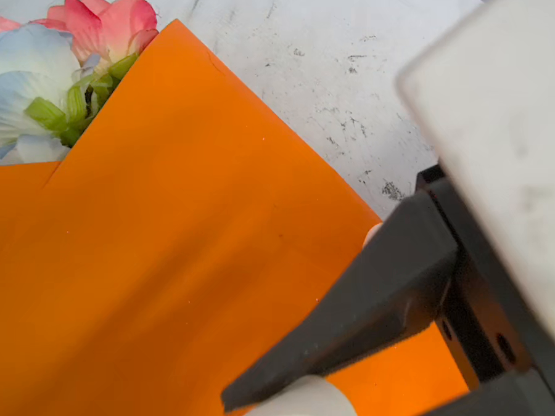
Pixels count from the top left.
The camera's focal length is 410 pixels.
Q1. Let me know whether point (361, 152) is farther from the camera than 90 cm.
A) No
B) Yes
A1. A

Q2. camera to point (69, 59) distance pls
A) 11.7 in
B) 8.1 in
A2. A

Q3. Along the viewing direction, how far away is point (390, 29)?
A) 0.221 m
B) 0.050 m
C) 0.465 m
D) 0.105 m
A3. C

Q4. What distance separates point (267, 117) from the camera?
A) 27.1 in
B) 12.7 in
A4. B

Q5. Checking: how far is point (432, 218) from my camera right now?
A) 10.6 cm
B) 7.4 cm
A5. A

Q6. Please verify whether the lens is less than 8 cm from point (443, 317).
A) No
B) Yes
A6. A

